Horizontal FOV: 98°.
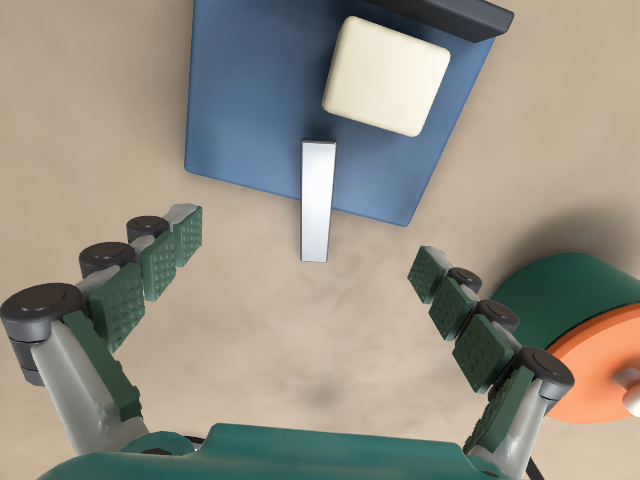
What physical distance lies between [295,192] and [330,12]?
92 millimetres

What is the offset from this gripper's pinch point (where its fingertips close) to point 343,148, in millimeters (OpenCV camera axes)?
(18, -57, 13)

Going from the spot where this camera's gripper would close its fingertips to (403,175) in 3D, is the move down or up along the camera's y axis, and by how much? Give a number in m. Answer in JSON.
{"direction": "up", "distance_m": 0.043}

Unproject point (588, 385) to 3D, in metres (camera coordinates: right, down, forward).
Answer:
(0.175, 0.095, 0.180)

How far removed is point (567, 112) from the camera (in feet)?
0.55

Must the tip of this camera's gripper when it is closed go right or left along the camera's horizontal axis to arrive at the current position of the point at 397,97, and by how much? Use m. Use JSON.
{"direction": "right", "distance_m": 0.039}

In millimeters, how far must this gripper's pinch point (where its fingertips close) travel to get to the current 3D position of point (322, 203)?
33

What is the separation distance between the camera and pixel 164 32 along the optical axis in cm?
14.3

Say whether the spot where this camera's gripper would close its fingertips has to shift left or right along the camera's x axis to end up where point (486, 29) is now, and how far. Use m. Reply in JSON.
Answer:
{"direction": "right", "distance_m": 0.076}

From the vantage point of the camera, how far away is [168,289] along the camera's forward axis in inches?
8.53

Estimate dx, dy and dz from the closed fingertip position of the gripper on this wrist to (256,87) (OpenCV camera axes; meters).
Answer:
(-0.030, -0.084, -0.003)

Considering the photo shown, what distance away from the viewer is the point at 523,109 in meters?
0.17

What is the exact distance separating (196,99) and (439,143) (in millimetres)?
139

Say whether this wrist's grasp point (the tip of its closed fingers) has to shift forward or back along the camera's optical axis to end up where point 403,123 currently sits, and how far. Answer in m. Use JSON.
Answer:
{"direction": "back", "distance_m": 0.018}

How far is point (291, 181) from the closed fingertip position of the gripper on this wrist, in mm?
46

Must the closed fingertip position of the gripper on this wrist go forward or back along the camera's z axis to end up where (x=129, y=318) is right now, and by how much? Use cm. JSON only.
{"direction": "back", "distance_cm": 6.1}

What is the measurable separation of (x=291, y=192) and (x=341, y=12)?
0.09m

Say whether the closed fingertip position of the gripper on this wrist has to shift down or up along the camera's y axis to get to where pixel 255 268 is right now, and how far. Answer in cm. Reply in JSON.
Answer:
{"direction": "down", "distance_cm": 1.9}

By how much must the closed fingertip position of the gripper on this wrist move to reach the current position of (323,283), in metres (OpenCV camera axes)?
(0.007, 0.032, 0.070)

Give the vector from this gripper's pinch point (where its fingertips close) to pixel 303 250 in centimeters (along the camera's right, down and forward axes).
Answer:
(-0.8, 0.5, 4.6)
